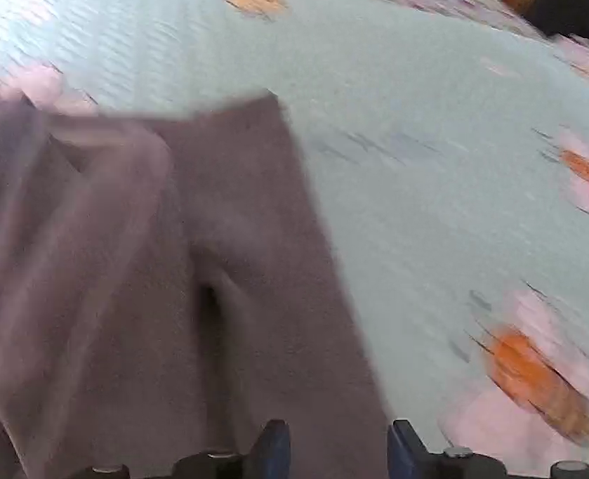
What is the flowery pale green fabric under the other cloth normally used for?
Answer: covering a surface, such as a bed
Range to the surface at [87, 421]? Measure in mm.
Answer: around 156 mm
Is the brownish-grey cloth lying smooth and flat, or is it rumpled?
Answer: rumpled, with folds
What is the depth value of the grey fleece garment seen at [99, 279]? Measure in mm.
Answer: around 194 mm
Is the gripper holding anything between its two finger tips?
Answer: no, nothing appears gripped
